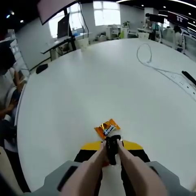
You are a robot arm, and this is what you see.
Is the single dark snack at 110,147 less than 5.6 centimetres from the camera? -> no
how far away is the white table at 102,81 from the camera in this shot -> I'd say 25.6 centimetres.
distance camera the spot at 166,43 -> About 110.0 centimetres from the camera.
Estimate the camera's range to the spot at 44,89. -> Depth: 30.0 centimetres.
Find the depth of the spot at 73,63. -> Estimated at 39.7 centimetres.
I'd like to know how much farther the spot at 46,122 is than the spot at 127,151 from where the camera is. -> About 12.5 centimetres.
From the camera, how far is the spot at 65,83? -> I'd say 29.0 centimetres.
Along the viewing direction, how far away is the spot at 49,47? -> Roughly 58.2 centimetres from the viewpoint.
